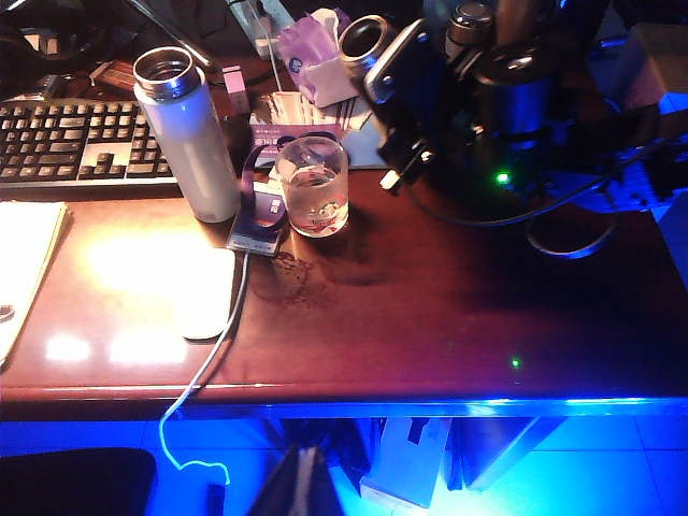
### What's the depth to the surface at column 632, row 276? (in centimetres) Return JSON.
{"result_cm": 54.2}

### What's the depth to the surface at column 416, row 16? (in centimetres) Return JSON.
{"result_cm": 80.3}

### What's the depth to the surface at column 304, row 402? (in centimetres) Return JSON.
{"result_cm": 48.0}

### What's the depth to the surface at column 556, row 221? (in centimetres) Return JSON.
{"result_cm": 58.6}

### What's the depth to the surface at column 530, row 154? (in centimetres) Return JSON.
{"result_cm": 41.2}

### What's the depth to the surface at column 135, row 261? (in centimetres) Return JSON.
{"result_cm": 56.9}

